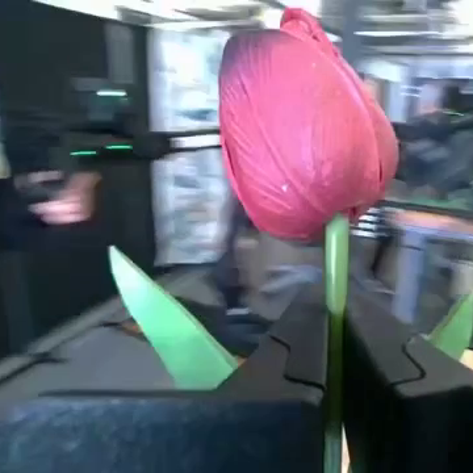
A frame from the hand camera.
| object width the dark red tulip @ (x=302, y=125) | 3.4cm. |
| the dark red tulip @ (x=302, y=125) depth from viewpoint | 8.4cm. |
